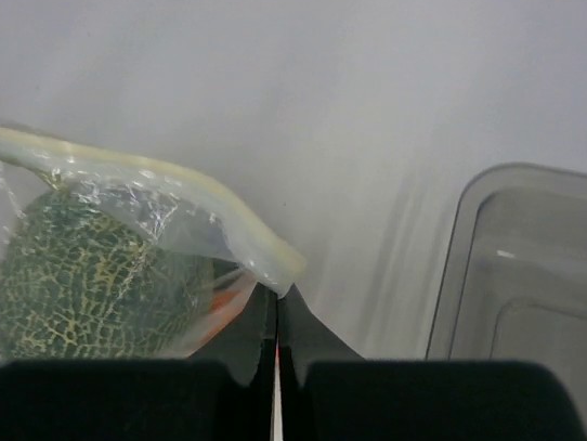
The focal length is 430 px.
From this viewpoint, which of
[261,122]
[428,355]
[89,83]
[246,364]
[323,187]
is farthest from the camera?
[89,83]

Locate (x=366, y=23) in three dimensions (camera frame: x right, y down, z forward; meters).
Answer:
(0.079, -0.214, 0.466)

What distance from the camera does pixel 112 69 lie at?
0.49 m

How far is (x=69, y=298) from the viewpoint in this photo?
167 mm

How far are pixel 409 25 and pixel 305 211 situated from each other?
0.24m

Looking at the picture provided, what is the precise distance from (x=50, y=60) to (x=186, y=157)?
0.799 feet

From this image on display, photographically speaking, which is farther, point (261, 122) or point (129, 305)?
point (261, 122)

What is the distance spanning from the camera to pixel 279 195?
0.40 meters

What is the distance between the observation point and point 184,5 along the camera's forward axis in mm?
514

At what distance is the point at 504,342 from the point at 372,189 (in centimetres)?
16.5

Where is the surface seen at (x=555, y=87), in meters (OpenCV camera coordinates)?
(0.246, -0.126, 0.406)

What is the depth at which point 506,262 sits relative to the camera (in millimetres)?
345

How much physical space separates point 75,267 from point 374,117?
32.3 cm

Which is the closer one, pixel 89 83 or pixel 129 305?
pixel 129 305

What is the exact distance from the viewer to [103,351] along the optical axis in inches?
6.58

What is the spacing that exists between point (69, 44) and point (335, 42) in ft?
1.06

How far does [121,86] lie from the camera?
47.6 centimetres

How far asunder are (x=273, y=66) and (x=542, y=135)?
271mm

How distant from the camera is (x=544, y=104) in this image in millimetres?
400

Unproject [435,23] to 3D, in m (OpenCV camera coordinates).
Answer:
(0.150, -0.208, 0.454)

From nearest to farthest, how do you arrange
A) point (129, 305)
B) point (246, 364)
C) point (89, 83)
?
point (246, 364) < point (129, 305) < point (89, 83)

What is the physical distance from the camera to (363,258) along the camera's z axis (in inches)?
14.34

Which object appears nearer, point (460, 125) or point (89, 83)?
point (460, 125)
